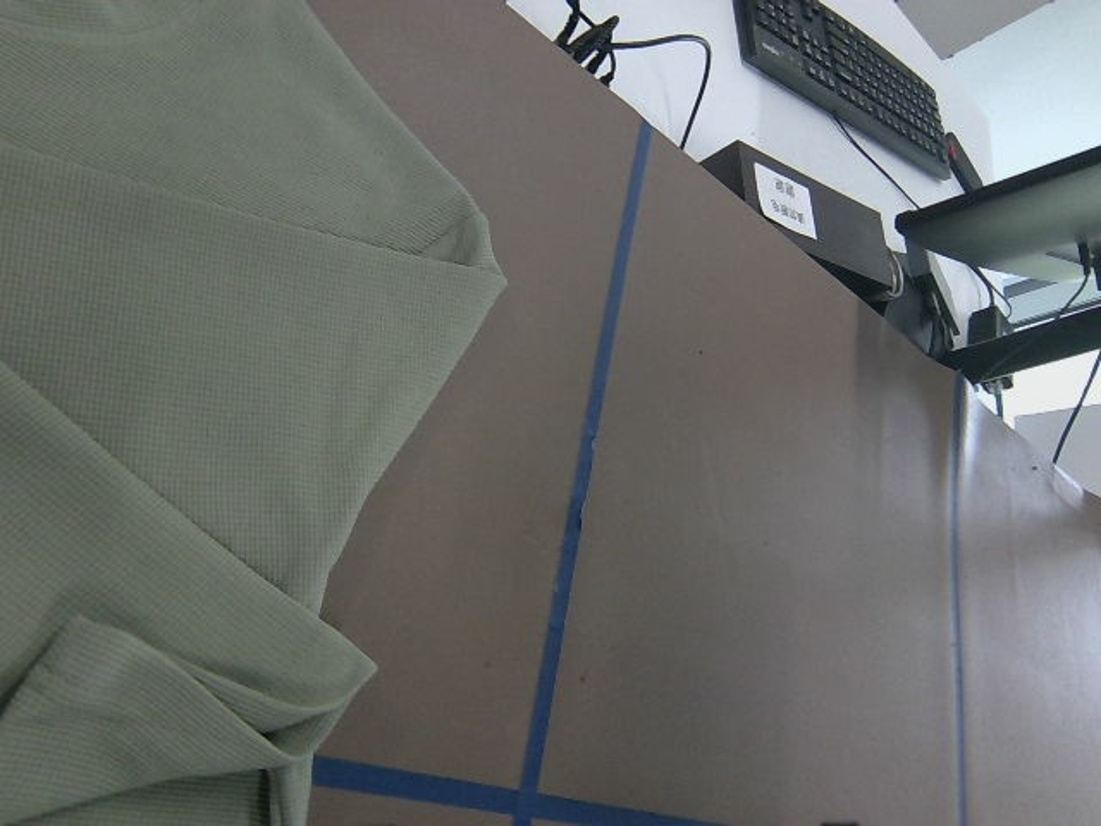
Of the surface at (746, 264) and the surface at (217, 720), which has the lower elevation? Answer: The surface at (746, 264).
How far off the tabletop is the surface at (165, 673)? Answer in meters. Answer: 0.026m.
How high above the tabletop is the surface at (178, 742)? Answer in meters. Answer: 0.021m.
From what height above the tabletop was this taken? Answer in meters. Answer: 0.298m.
